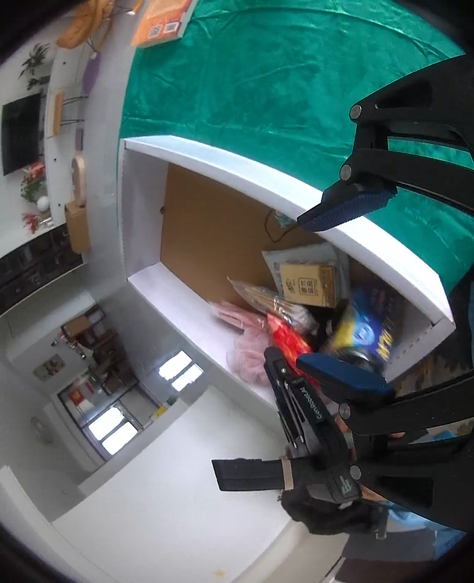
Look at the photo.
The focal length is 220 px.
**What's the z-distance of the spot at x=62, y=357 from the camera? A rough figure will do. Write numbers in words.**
three hundred forty-five centimetres

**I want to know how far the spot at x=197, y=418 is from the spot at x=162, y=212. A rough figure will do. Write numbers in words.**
one hundred eighty-two centimetres

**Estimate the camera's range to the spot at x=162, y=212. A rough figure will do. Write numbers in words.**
forty-two centimetres

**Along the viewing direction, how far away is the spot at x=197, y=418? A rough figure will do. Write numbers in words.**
one hundred seventy-two centimetres

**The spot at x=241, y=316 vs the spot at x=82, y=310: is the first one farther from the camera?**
no

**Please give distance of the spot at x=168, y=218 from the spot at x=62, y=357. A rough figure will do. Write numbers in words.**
four hundred eighty-nine centimetres

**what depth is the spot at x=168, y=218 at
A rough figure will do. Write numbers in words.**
forty-three centimetres

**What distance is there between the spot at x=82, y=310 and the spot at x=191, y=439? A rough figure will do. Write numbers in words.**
three hundred twenty-six centimetres

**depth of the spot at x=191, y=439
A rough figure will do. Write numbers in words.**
one hundred fifty-six centimetres

